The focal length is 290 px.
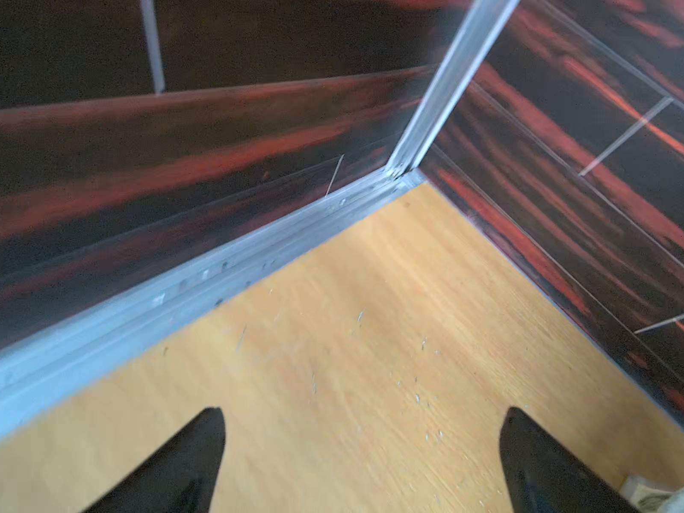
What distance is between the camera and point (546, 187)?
16.70 inches

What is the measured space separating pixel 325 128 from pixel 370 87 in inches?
2.81

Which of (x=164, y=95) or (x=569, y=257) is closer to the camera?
(x=164, y=95)

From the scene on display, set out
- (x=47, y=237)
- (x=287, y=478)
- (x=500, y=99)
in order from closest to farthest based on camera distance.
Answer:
1. (x=47, y=237)
2. (x=287, y=478)
3. (x=500, y=99)

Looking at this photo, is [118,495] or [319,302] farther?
[319,302]

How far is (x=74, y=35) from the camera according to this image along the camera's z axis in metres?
0.142

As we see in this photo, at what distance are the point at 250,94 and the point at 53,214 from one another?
15.5 cm

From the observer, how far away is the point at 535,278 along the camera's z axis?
0.495 metres

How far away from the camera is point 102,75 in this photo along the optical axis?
16.1 centimetres

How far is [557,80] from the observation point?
36.2 centimetres

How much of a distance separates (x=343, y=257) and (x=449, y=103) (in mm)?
308

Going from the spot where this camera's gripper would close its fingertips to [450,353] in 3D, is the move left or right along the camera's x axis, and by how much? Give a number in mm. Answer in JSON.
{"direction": "right", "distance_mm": 130}

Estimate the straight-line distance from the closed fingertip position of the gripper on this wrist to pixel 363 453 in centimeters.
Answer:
20.2

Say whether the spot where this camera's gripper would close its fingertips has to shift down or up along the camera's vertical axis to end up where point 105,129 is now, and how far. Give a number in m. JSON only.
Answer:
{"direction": "up", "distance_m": 0.123}

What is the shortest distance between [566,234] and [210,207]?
50.1cm

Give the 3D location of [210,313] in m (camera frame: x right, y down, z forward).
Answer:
(-0.127, 0.052, 0.283)

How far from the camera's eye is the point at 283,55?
0.747 feet

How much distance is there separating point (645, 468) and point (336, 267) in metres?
0.470

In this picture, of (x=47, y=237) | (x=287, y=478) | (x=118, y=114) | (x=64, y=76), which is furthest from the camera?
(x=287, y=478)

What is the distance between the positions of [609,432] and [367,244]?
39.7 centimetres

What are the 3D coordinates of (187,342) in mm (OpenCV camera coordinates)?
(-138, 72, 263)

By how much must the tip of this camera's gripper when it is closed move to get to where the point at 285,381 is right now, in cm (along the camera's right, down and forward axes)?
(-5.6, 5.9, 17.6)

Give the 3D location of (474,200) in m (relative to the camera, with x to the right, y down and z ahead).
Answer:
(0.241, -0.095, 0.512)

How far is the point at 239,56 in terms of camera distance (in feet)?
0.666

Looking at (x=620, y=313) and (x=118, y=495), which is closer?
(x=118, y=495)

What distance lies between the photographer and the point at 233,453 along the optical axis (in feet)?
0.756

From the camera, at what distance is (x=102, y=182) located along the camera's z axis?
0.202 metres
